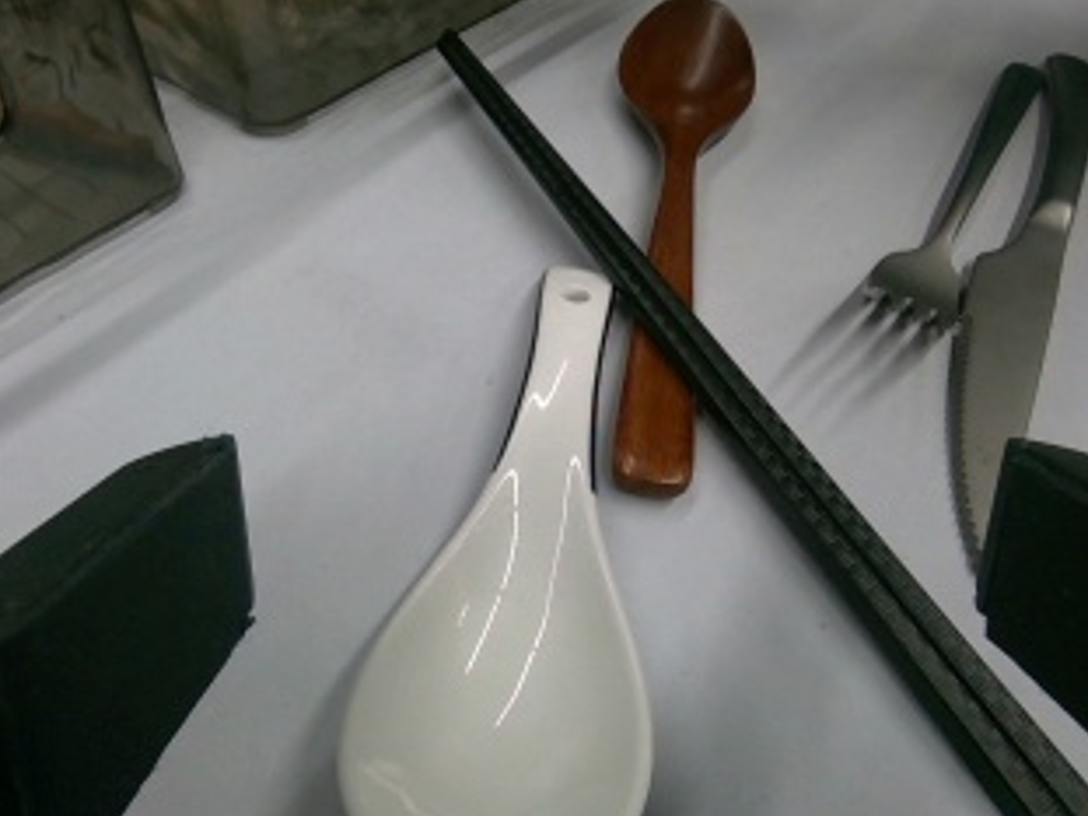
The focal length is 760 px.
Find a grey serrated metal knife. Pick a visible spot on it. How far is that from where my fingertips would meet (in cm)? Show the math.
Where the fingertips would meet: pixel (610, 463), depth: about 11.4 cm
Grey serrated metal knife: pixel (1002, 337), depth: about 18.2 cm
Forward = object depth - fingertip depth = 18.2 - 11.4 = 6.8 cm
Right of the fingertips: about 10.1 cm
Down from the fingertips: about -2.6 cm
Total distance = sqrt(forward^2 + right^2 + down^2) = sqrt(6.8^2 + 10.1^2 + (-2.6)^2) = 12.5 cm
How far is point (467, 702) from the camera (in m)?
0.109
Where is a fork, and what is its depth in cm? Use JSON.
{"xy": [914, 281], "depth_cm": 19.2}
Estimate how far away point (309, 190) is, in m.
0.199
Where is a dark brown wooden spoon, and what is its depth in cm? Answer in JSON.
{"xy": [687, 71], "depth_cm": 22.3}
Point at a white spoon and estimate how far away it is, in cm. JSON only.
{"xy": [498, 719], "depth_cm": 10.7}
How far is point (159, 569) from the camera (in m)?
0.071
